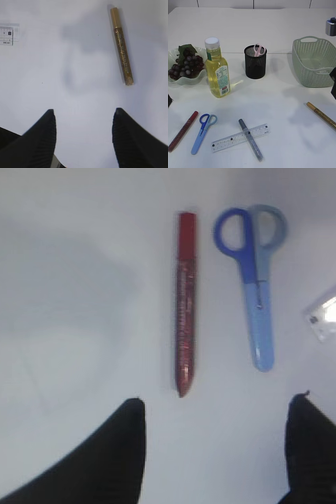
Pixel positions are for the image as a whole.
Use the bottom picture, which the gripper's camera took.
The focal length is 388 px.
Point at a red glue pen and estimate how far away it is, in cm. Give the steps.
Position in the image: (186, 303)
Edges: (184, 396), (187, 212)
Size in pixels = √((187 − 184)² + (396 − 212)²) = 184 px
Real size ≈ 12.9 cm
Distance = focal length × real size / size in pixels = 388 × 12.9 / 184 = 27.2 cm
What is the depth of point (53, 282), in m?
0.270
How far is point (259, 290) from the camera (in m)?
0.284
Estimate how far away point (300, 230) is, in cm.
29.2
